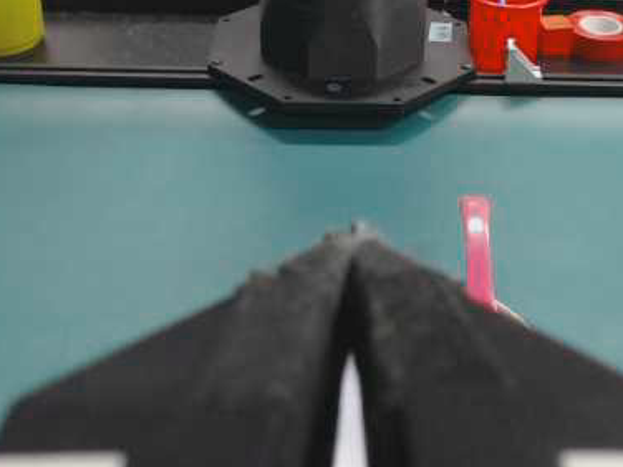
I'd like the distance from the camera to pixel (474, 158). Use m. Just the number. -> 0.691
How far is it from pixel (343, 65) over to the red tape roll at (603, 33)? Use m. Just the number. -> 0.222
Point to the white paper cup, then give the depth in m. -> can't see any white paper cup
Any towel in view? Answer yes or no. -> no
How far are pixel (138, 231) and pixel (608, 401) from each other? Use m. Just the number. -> 0.557
